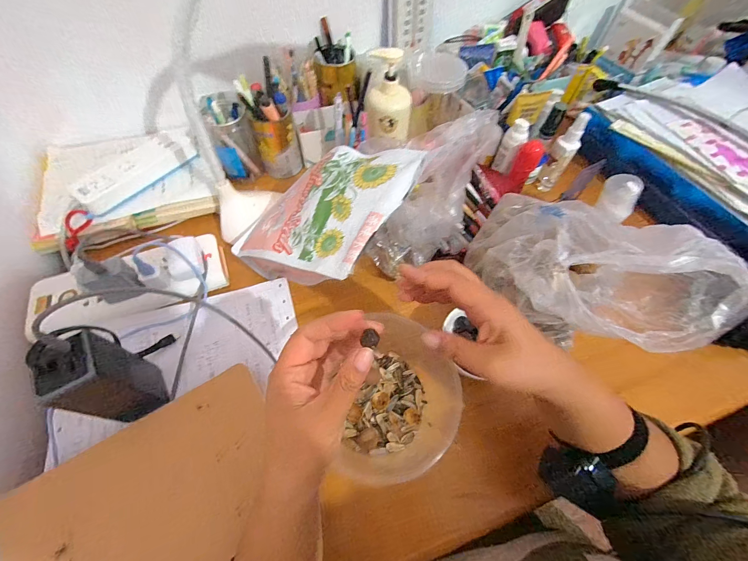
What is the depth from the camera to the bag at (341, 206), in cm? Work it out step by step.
Opposite edges: (396, 148), (275, 278)
Real size parallel to the image plane ≈ 21.8 cm
Size in the image = √((396 − 275)² + (278 − 148)²) = 178 px
Focal length ≈ 320 px
Depth = focal length × real size ÷ size in the image = 320 × 21.8 ÷ 178 = 39.2 cm
